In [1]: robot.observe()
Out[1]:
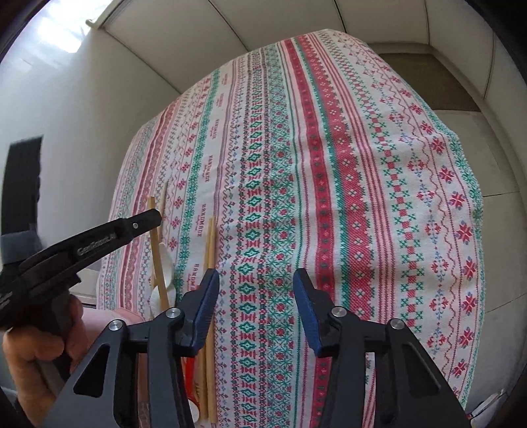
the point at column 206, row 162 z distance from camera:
253 mm
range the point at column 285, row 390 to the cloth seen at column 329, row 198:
172 mm
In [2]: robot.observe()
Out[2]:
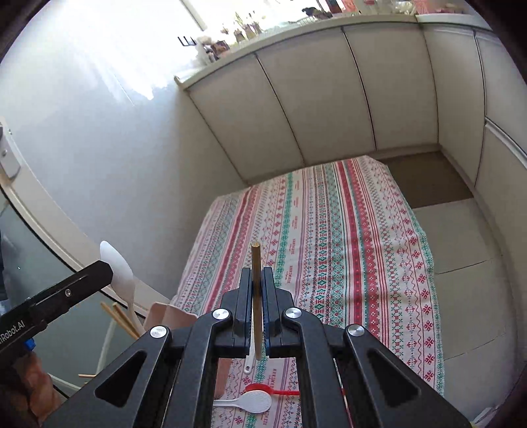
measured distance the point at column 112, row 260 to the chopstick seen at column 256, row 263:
106 mm
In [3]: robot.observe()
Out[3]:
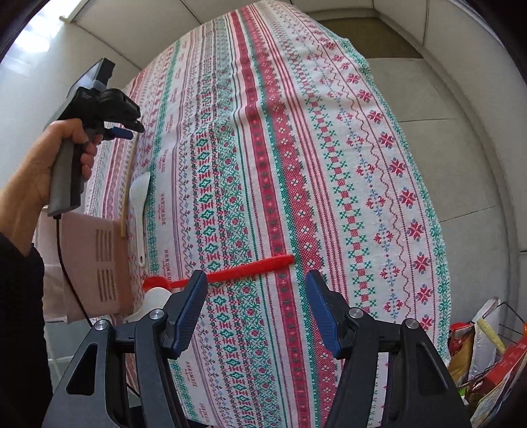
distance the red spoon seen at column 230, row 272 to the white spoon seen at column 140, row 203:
164 mm
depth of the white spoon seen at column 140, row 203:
243 mm
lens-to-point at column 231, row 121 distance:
207 mm
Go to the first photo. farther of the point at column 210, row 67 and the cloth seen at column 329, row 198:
The point at column 210, row 67
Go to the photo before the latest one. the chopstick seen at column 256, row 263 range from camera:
111 mm
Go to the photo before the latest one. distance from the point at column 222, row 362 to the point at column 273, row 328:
316 mm
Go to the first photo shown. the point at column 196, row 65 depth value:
647 mm
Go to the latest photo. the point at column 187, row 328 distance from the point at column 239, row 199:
137 mm
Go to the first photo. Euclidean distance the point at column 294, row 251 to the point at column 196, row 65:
902 mm
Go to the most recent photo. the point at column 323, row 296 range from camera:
90 mm
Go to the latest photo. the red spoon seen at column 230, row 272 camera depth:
186 mm
